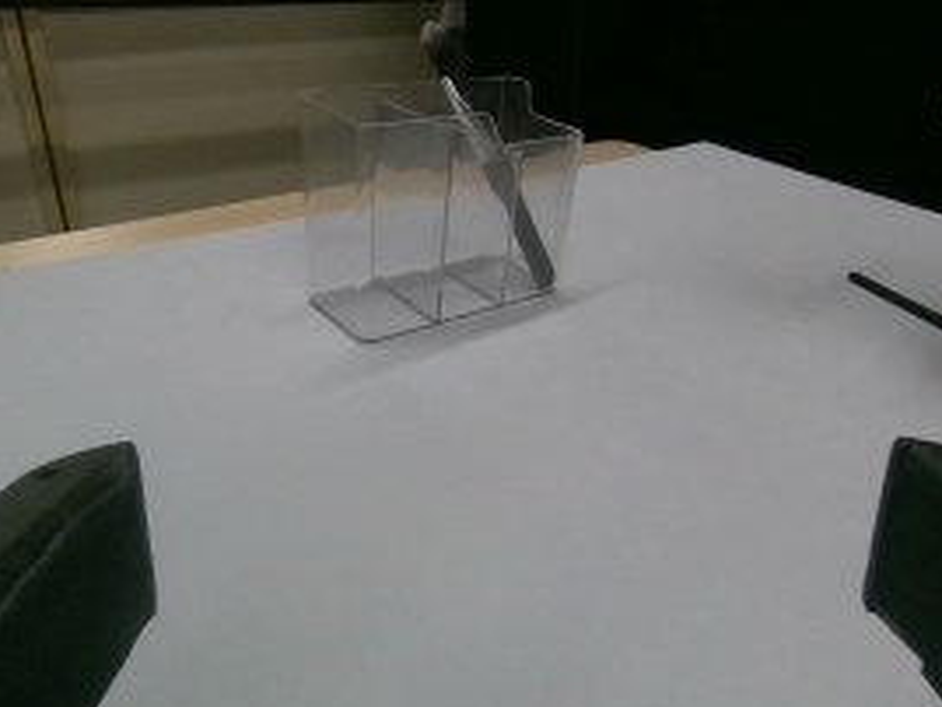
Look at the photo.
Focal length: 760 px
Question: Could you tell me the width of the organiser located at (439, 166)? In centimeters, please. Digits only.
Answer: 13

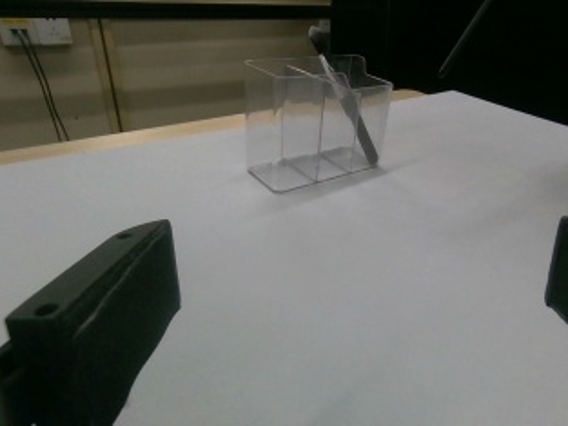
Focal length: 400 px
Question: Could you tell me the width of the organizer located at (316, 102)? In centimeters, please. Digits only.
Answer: 13

